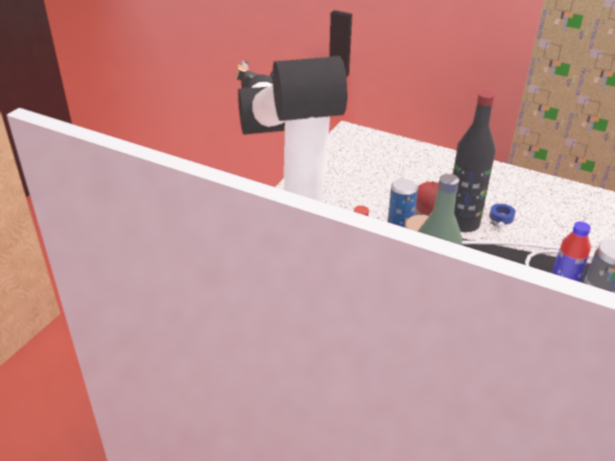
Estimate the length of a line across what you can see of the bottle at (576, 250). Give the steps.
Actual size ≈ 5.1 cm
Edges: (560, 245), (588, 254)
Size in pixels = √((588 - 560)² + (254 - 245)²) = 29 px
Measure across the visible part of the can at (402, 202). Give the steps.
Actual size ≈ 5.1 cm
Edges: (389, 201), (415, 204)
Size in pixels = √((415 - 389)² + (204 - 201)²) = 26 px
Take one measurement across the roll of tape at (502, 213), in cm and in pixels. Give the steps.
Actual size ≈ 5.0 cm
Edges: (490, 211), (514, 216)
Size in pixels = √((514 - 490)² + (216 - 211)²) = 25 px
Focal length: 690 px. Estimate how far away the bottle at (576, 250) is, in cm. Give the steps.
Distance from the camera = focal length · actual size / size in pixels = 690 · 5.1 / 29 = 121.3 cm
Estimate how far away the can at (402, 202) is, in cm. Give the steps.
Distance from the camera = focal length · actual size / size in pixels = 690 · 5.1 / 26 = 135.3 cm
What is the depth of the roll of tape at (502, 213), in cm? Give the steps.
Distance from the camera = focal length · actual size / size in pixels = 690 · 5.0 / 25 = 138.0 cm
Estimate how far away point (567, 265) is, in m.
1.265
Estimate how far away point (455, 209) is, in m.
1.418
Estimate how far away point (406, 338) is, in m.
0.725
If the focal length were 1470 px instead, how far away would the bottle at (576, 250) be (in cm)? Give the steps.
Distance from the camera = focal length · actual size / size in pixels = 1470 · 5.1 / 29 = 258.5 cm
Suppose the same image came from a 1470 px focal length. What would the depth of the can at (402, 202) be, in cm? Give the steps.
Distance from the camera = focal length · actual size / size in pixels = 1470 · 5.1 / 26 = 288.3 cm
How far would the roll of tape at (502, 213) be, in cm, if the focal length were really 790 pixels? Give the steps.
Distance from the camera = focal length · actual size / size in pixels = 790 · 5.0 / 25 = 158.0 cm
